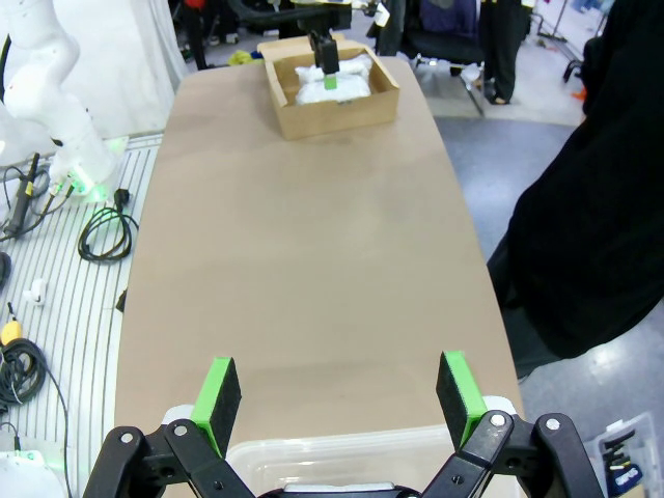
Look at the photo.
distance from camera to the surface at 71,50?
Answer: Roughly 563 millimetres.
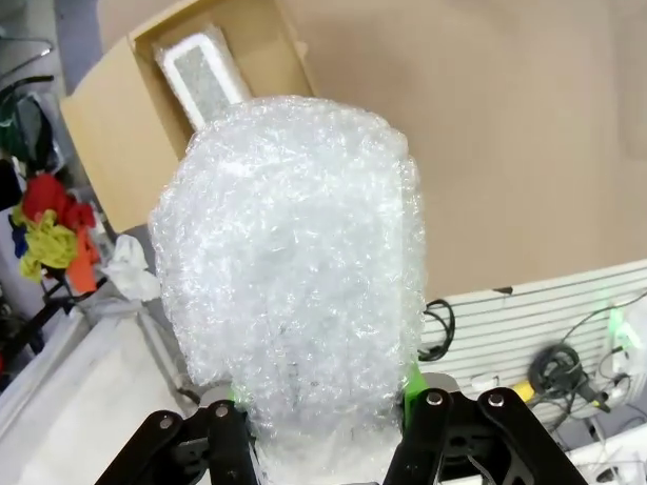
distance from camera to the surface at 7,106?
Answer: Roughly 1188 millimetres.
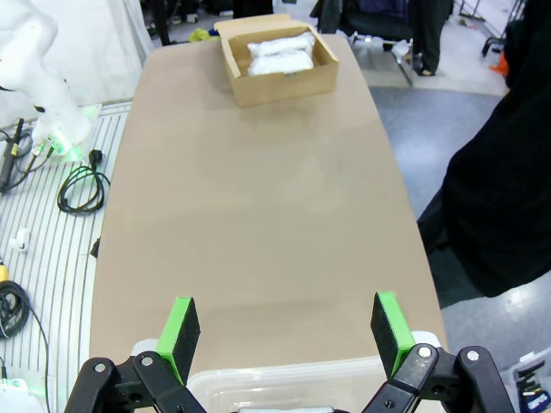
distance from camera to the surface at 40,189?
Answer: Roughly 794 millimetres.
